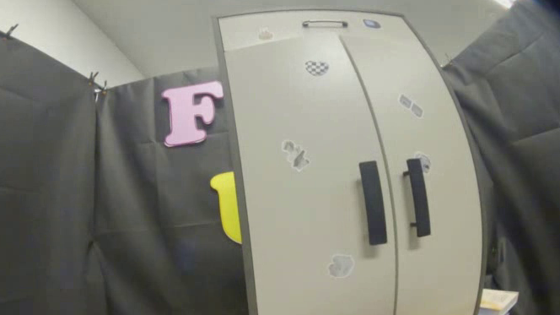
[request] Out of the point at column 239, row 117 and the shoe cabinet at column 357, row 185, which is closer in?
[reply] The shoe cabinet at column 357, row 185.
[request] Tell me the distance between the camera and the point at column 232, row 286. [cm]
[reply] 102.1 centimeters.
